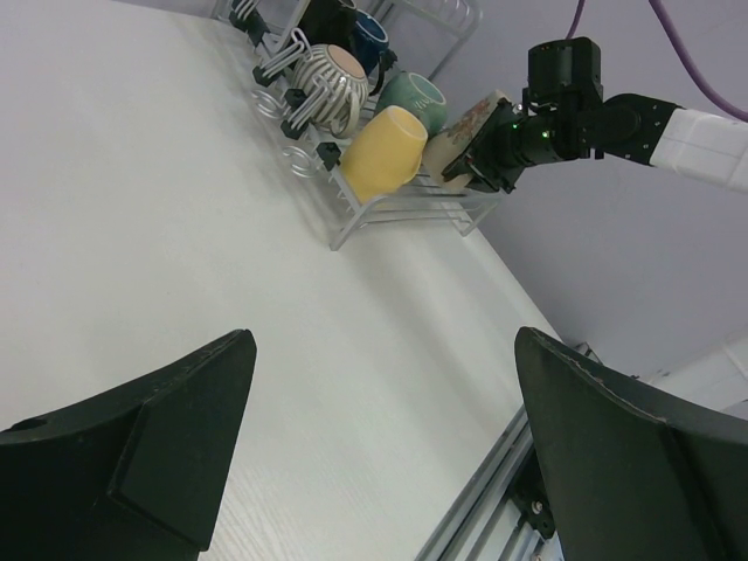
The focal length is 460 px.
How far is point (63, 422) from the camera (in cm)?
7.4
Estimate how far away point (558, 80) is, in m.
0.465
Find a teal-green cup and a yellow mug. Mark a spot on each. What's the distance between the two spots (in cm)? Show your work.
Teal-green cup: at (409, 90), depth ≈ 66.6 cm
Yellow mug: at (380, 160), depth ≈ 52.3 cm
Gap across the image ≈ 14.8 cm
Depth gap = 66.6 − 52.3 = 14.3 cm
Total distance = √(gap across the image² + depth gap²) = √(14.8² + 14.3²) = 20.6 cm
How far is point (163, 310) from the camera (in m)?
0.383
